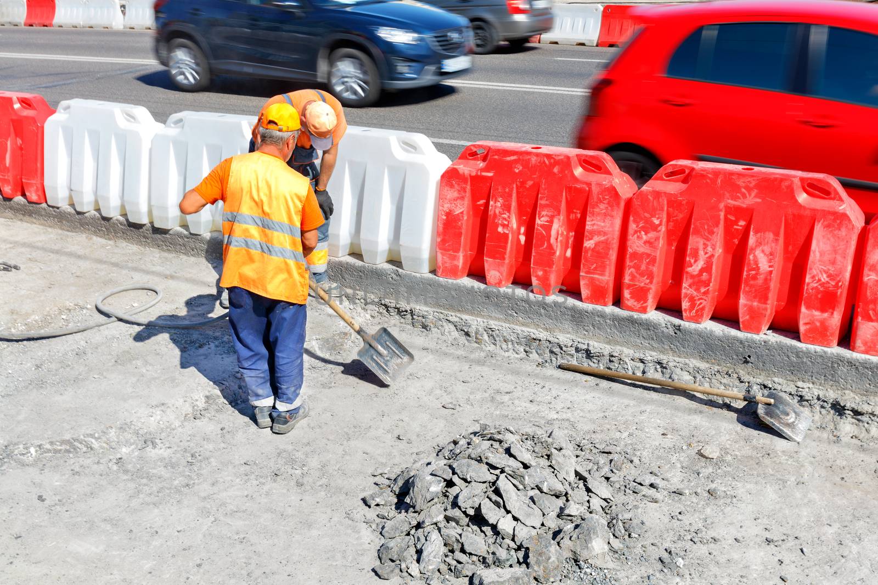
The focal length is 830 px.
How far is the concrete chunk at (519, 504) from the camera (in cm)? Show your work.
Edge pixels: (496, 480), (540, 526)
Actual size ≈ 28.2 cm
Apparent size = √((540 - 496)² + (526 - 480)²) = 64 px
Distance from the camera = focal length × actual size / apparent size = 830 × 28.2 / 64 = 365.7 cm
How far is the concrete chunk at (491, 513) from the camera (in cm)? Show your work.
Edge pixels: (481, 501), (499, 519)
Actual size ≈ 11.2 cm
Apparent size = √((499 - 481)² + (519 - 501)²) = 25 px
Distance from the camera = focal length × actual size / apparent size = 830 × 11.2 / 25 = 371.8 cm
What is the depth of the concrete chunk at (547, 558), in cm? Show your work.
Edge pixels: (545, 534), (545, 583)
Actual size ≈ 20.8 cm
Apparent size = 583 - 534 = 49 px
Distance from the camera = focal length × actual size / apparent size = 830 × 20.8 / 49 = 352.3 cm
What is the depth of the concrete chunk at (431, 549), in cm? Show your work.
Edge pixels: (436, 530), (427, 573)
Actual size ≈ 19.2 cm
Apparent size = √((436 - 427)² + (573 - 530)²) = 44 px
Distance from the camera = focal length × actual size / apparent size = 830 × 19.2 / 44 = 362.2 cm
